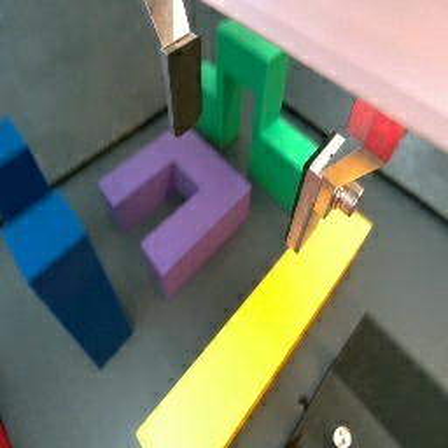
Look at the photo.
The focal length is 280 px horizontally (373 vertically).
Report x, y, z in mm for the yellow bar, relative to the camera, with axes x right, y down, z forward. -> [-1, 75, 159]
